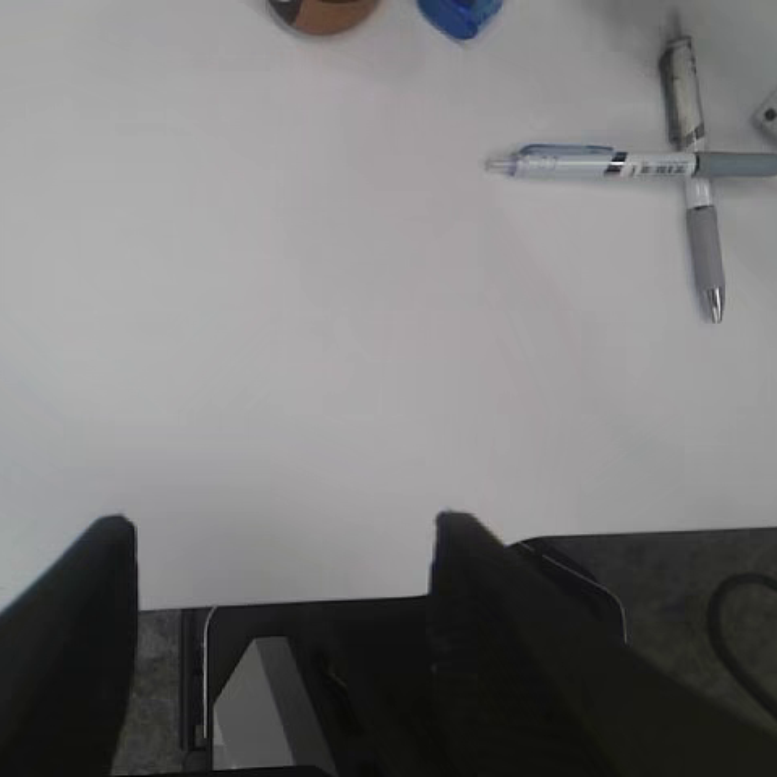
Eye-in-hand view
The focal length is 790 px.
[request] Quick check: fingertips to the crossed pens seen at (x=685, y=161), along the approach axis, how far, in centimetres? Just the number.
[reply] 27.9
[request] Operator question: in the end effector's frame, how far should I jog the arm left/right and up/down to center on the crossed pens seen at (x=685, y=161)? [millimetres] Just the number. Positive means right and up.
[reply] [187, 26]
